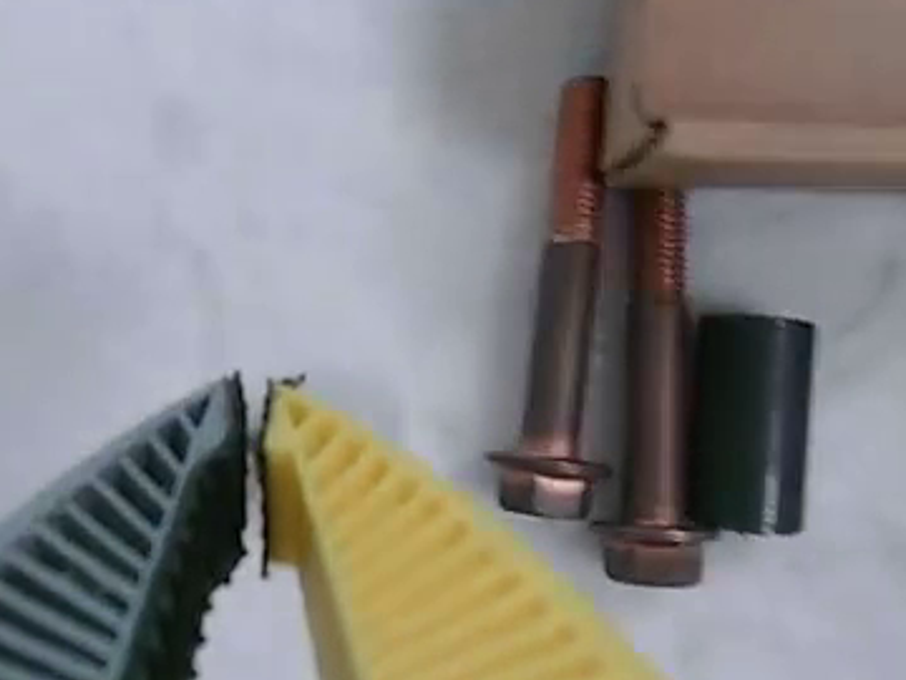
is the loose sleeve thinner than 0.3 inches across Answer: no
Can you estimate how far the cardboard box at (x=869, y=147) is from the loose sleeve at (x=751, y=424)? Report lengths in inches. Answer: approximately 2 inches
What's the depth to the cardboard box? Report lengths in inches. Answer: approximately 6 inches
